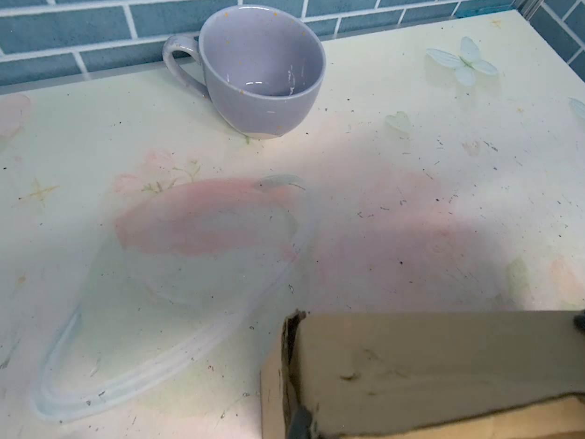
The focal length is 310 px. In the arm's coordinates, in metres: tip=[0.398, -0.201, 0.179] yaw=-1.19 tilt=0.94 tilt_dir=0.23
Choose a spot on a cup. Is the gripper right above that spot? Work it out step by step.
Cup: pixel (257, 51)
Going straight down, the gripper lands at: (260, 410)
Error right in the picture: about -0.028 m
Error up in the picture: about 0.328 m
Picture right, in the arm's axes = (cos(yaw), sin(yaw)) = (cos(-1.19), sin(-1.19)) = (0.372, -0.928)
Picture up, in the arm's axes = (-sin(yaw), cos(yaw)) = (0.928, 0.372)
Move = error right * picture right + error up * picture up = -0.028 * (0.372, -0.928) + 0.328 * (0.928, 0.372) = (0.294, 0.148) m
Goal = tip + move = (0.398, -0.201) + (0.294, 0.148) = (0.692, -0.053) m
Length of the move = sqrt(0.294^2 + 0.148^2) = 0.329 m
Lined up (within 0.02 m)? 0.329 >= 0.02, so no
